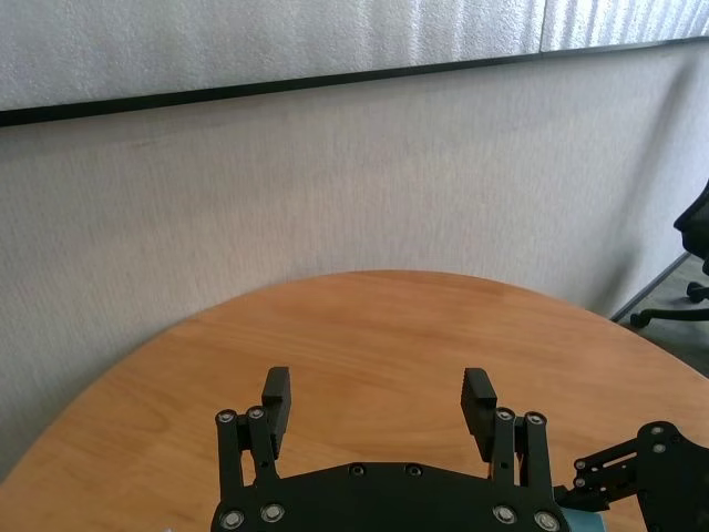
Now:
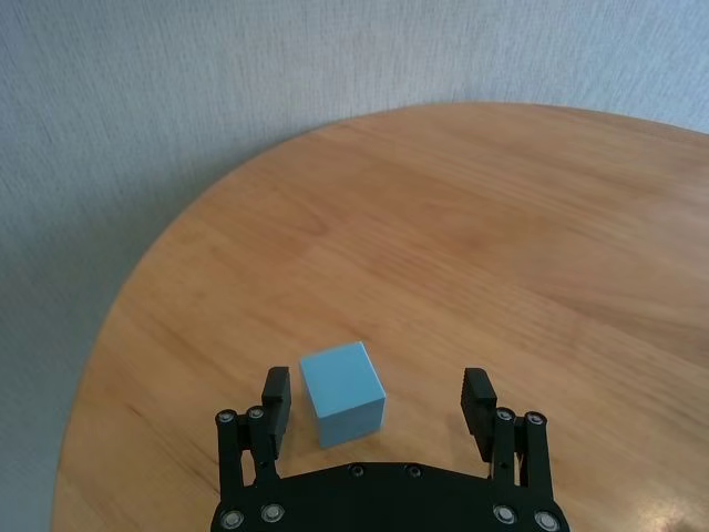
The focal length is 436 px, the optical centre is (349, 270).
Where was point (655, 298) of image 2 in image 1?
[417, 428]
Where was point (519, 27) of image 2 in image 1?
[324, 219]
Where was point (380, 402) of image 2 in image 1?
out of view
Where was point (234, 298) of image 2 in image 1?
[80, 510]
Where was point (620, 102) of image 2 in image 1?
[432, 247]
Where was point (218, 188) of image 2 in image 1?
[77, 404]
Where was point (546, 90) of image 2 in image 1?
[365, 253]
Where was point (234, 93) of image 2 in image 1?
[90, 318]
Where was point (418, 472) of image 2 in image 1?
on the gripper
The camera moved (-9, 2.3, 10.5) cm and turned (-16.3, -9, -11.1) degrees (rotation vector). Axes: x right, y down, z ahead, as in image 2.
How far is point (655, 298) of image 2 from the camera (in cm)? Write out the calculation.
Match in image 1: (417, 428)
Lens distortion: small
With the camera's turn undone = (417, 428) rotated by (16.3, 9, 11.1) degrees = (463, 317)
Disparity in x = 463 − 655 = -192 px
Pixels from centre = 463 − 349 = 114 px
Depth = (focal length × move right − pixels from centre × move ahead) / disparity = (436 × (-9) − 114 × 10.5) / (-192) = (-3924 − 1197) / (-192) = -5121 / (-192) = 26.7 cm
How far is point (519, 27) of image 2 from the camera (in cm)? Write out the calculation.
Match in image 1: (324, 219)
Lens distortion: small
With the camera's turn undone = (324, 219) rotated by (16.3, 9, 11.1) degrees = (417, 88)
Disparity in x = 417 − 519 = -102 px
Pixels from centre = 417 − 349 = 68 px
Depth = (focal length × move right − pixels from centre × move ahead) / disparity = (436 × (-9) − 68 × 10.5) / (-102) = (-3924 − 714) / (-102) = -4638 / (-102) = 45.5 cm
